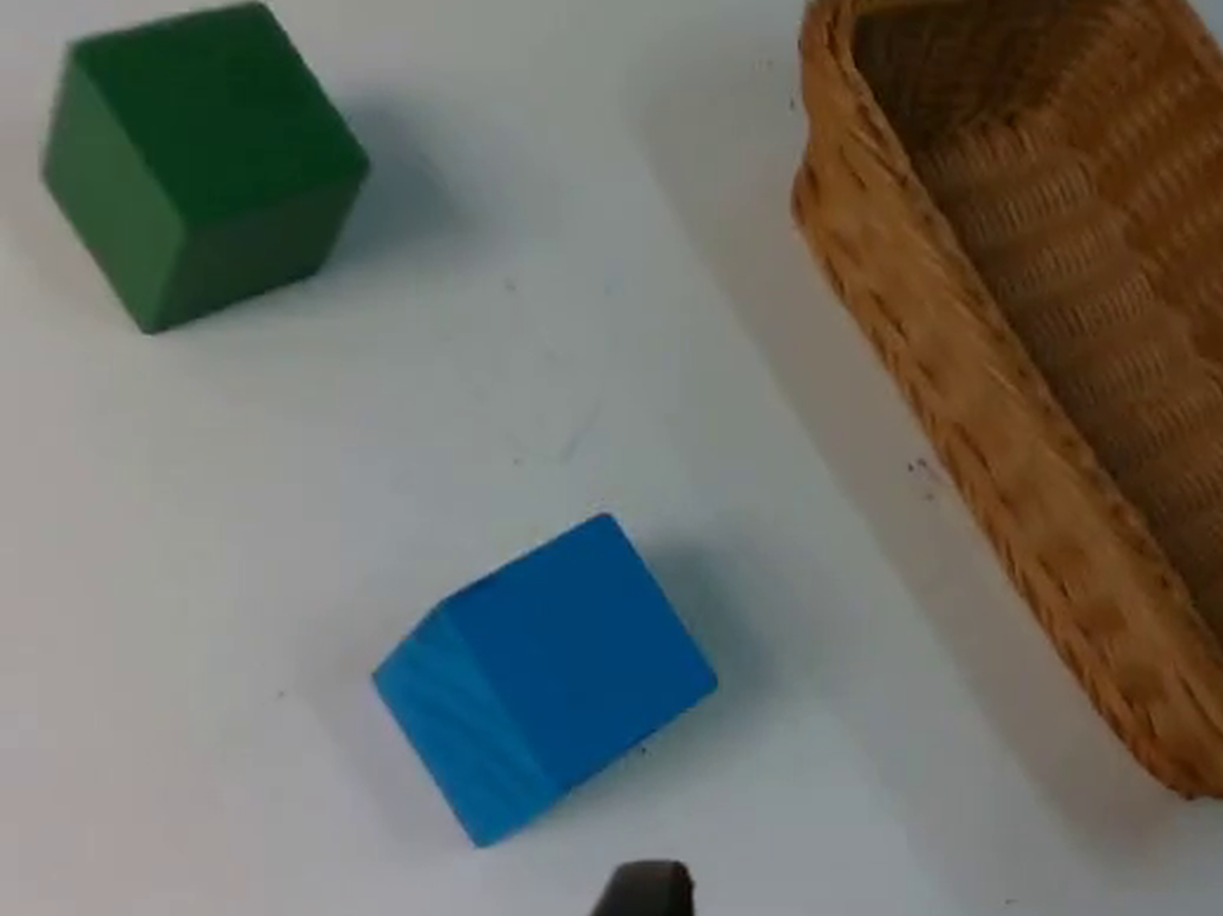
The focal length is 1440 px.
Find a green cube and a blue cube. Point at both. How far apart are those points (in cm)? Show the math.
Green cube: at (206, 168), depth ≈ 32.9 cm
Blue cube: at (558, 662), depth ≈ 31.8 cm
Gap across the image ≈ 13.7 cm
Depth gap = 32.9 - 31.8 = 1.1 cm
Total distance = sqrt(gap across the image^2 + depth gap^2) = sqrt(13.7^2 + 1.1^2) = 13.7 cm
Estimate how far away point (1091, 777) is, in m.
0.448
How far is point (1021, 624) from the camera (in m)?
0.460
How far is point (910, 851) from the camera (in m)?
0.404
